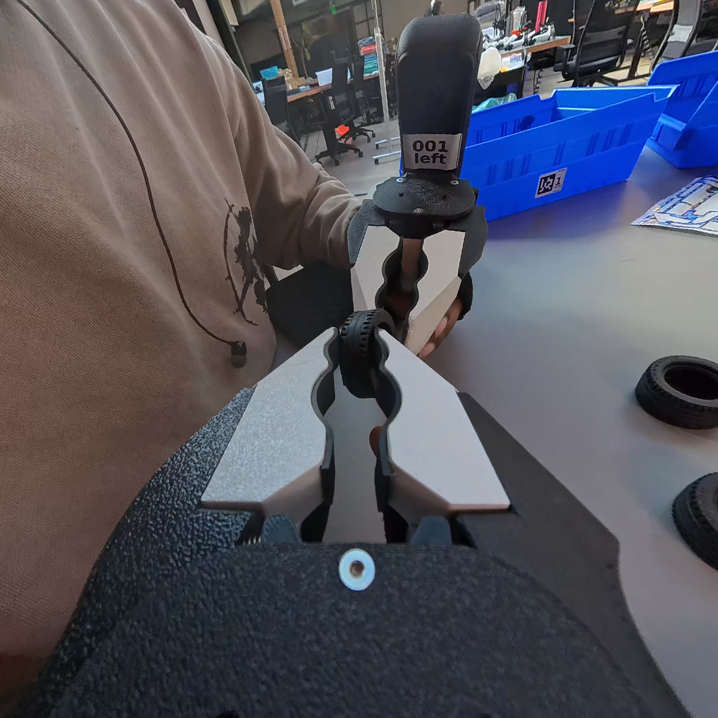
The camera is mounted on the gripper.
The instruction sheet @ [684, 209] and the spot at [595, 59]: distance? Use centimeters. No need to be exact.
about 455 cm
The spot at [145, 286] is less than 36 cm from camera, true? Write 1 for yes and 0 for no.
1
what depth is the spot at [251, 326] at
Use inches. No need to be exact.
about 11 in
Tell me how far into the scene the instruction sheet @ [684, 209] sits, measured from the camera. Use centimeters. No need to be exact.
about 35 cm
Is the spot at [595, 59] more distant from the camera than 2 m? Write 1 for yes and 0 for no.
1
